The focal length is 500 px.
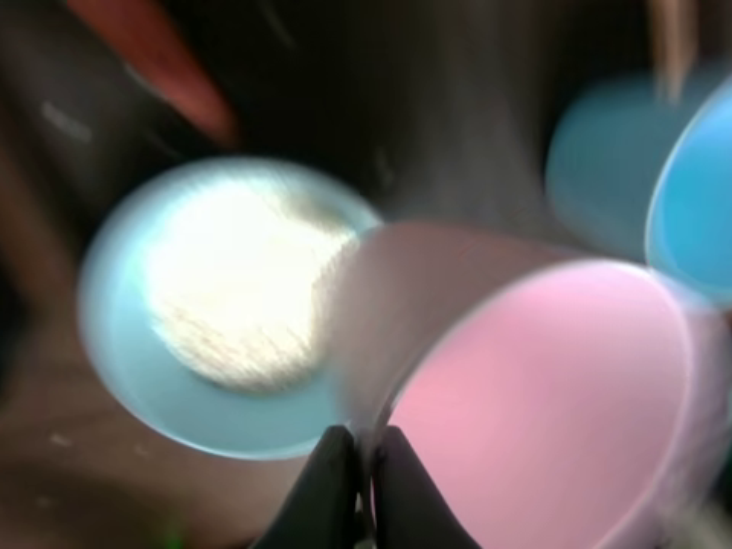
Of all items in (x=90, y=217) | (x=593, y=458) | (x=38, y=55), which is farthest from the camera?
(x=90, y=217)

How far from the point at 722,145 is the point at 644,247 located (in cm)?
7.2

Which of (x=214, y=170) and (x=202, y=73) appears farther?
(x=214, y=170)

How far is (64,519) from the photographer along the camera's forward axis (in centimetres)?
25.2

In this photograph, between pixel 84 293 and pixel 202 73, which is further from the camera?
pixel 84 293

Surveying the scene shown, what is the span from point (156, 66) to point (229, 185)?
50 millimetres

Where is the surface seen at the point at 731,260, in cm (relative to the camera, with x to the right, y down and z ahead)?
(13.3, -0.5, 18.0)

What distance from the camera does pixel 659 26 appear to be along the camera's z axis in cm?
21.5

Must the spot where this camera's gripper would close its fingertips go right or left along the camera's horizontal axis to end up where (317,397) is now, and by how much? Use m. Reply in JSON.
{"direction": "left", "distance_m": 0.020}

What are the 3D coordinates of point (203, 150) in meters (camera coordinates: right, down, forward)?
(-0.065, -0.050, 0.198)

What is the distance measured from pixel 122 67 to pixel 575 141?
0.179 meters

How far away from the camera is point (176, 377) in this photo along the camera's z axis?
0.684 feet

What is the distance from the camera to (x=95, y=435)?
0.237 m

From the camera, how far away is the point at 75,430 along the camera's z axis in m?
0.234

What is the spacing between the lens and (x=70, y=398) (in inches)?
8.97

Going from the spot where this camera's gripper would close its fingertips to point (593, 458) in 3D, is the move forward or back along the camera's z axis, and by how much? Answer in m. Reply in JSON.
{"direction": "forward", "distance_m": 0.028}

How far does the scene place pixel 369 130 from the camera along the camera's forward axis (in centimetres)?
20.8

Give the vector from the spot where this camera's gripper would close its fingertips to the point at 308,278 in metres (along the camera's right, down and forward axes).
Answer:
(-0.024, -0.032, 0.122)

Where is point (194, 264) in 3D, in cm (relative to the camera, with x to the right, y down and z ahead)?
(-7.1, -0.4, 20.5)

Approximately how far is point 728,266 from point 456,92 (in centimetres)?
12.3

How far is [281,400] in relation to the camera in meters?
0.225

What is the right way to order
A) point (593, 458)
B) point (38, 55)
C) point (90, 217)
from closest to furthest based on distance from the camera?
point (593, 458)
point (38, 55)
point (90, 217)

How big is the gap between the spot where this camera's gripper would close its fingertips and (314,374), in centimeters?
13.8

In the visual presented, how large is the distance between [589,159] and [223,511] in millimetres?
252

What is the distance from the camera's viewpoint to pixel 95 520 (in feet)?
0.838

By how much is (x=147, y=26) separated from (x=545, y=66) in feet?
0.519

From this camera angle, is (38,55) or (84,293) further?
(84,293)
